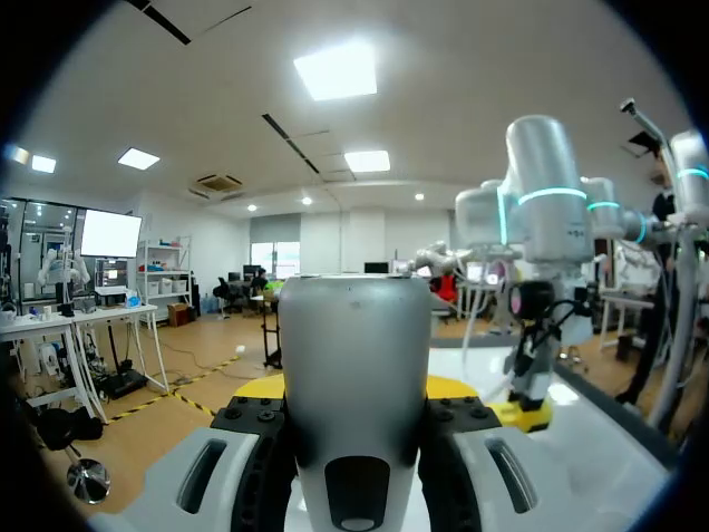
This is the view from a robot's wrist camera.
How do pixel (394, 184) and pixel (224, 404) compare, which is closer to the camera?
pixel (224, 404)
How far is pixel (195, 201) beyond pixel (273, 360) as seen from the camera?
1.90 meters
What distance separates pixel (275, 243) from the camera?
5.28 meters
